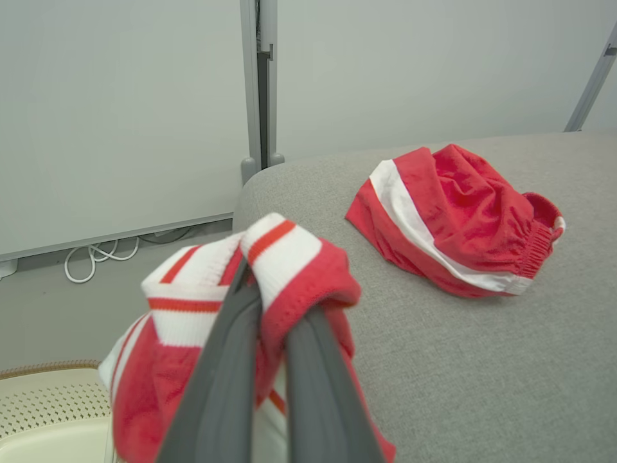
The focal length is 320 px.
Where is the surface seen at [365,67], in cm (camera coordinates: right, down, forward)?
(13.7, -39.9, 77.6)

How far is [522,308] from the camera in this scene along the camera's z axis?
0.968 ft

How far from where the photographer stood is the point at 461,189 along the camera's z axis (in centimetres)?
31.9

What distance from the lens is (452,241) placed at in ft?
0.936

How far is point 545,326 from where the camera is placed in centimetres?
28.2

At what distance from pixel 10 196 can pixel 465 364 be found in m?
0.914

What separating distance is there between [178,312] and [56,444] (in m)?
0.632

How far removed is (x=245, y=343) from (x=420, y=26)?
35.45 inches

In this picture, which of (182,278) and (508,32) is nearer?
(182,278)

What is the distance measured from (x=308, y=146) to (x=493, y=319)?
2.206ft

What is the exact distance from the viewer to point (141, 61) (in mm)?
597

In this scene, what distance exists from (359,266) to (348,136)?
0.628 m

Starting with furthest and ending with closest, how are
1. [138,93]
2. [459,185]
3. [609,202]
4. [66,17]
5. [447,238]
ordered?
[138,93], [66,17], [609,202], [459,185], [447,238]

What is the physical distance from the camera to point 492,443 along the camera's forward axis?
8.74 inches

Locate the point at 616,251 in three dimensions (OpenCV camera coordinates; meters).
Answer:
(0.332, 0.021, 0.358)

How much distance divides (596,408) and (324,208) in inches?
12.09

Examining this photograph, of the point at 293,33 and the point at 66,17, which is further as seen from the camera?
the point at 293,33

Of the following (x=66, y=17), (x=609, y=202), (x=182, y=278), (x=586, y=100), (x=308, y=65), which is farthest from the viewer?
(x=586, y=100)

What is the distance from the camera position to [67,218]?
0.721m

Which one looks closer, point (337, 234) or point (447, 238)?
point (447, 238)

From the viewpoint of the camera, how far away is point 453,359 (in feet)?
0.849

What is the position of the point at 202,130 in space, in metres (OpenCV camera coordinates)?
(-0.254, -0.242, 0.727)

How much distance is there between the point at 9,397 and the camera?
41.9 centimetres
